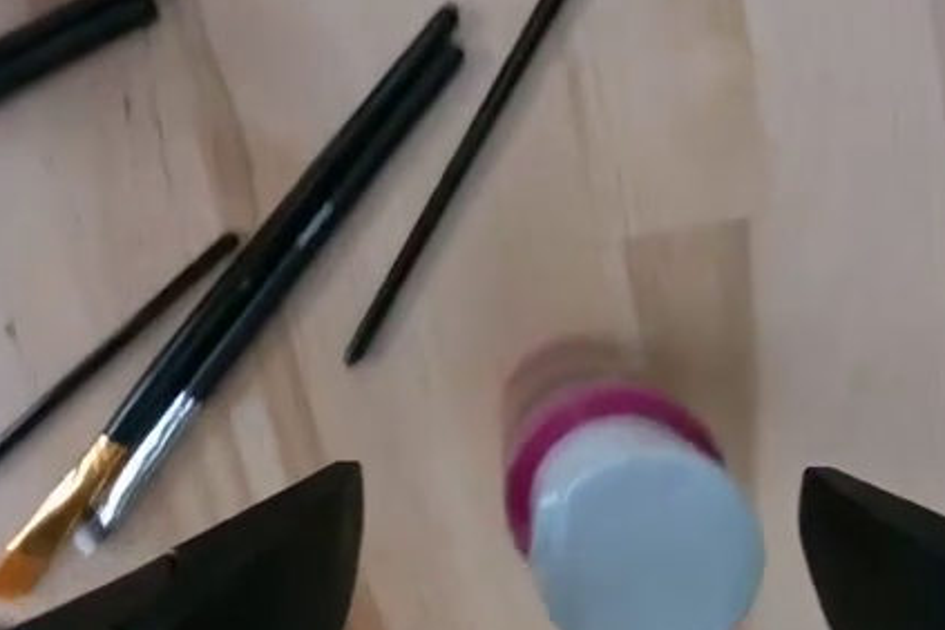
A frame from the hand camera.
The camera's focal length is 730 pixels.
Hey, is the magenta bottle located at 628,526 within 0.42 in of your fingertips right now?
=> No.
